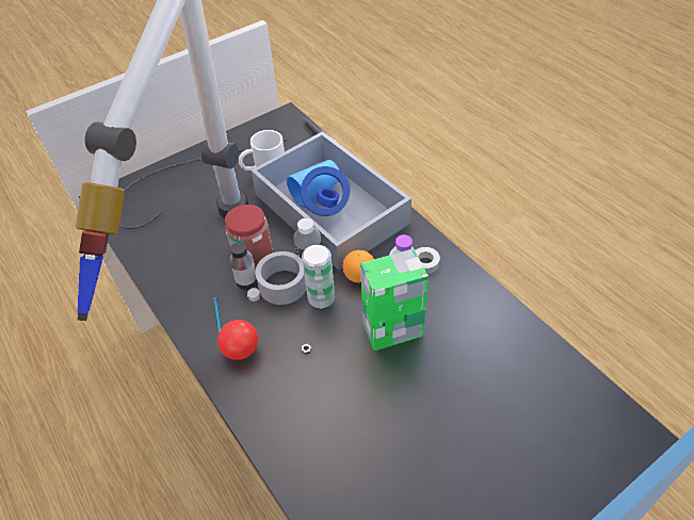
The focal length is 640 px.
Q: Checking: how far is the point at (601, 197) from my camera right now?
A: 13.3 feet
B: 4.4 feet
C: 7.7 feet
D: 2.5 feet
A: C: 7.7 feet
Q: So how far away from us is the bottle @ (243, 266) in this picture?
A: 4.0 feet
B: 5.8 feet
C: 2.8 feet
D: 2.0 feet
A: A: 4.0 feet
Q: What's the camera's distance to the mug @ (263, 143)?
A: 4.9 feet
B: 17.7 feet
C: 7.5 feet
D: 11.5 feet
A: A: 4.9 feet
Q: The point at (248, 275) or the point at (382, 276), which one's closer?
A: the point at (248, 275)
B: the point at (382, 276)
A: B: the point at (382, 276)
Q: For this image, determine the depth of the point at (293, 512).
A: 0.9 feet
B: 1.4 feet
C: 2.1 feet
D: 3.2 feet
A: D: 3.2 feet
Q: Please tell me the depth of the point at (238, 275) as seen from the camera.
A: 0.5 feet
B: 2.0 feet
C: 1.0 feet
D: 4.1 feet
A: D: 4.1 feet
